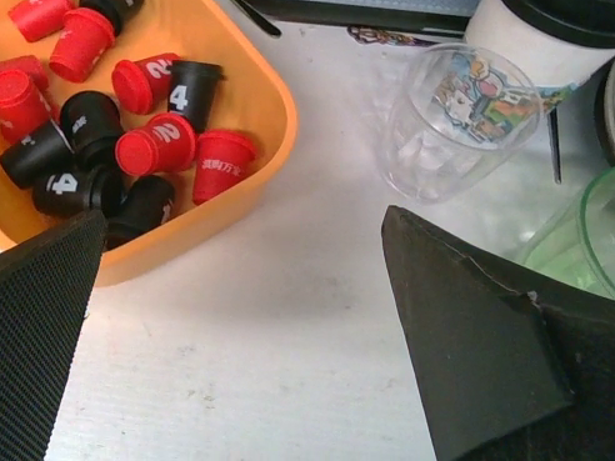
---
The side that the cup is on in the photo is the right.
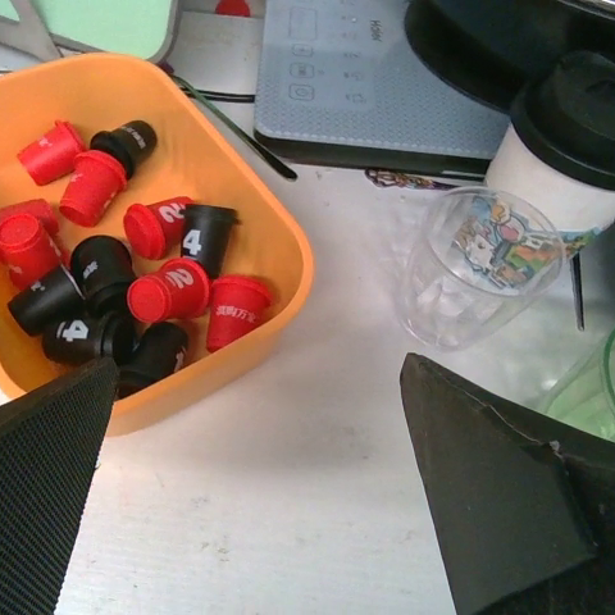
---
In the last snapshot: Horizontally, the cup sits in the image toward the right.
